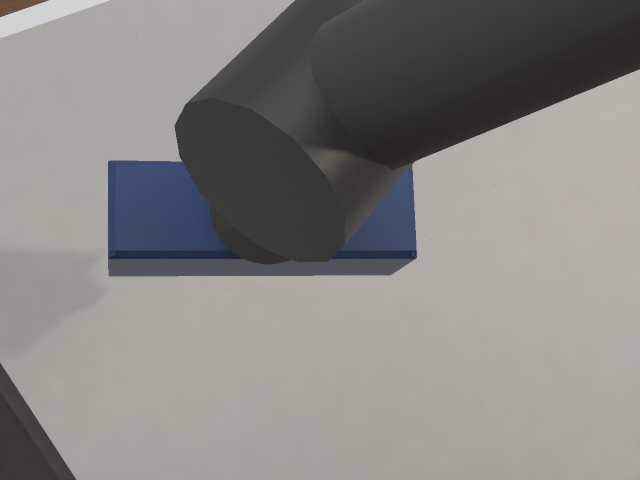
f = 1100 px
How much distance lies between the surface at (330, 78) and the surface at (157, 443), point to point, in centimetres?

51.4 centimetres

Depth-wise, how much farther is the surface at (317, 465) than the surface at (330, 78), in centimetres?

53.6 centimetres

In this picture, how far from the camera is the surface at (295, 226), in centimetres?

32.0 centimetres

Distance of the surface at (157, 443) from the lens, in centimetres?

76.1 centimetres

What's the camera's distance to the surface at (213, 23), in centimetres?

56.3 centimetres

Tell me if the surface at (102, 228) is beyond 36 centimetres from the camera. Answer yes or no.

Yes

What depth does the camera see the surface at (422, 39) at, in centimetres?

27.1 centimetres

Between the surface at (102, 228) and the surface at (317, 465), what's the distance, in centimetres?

29.8 centimetres

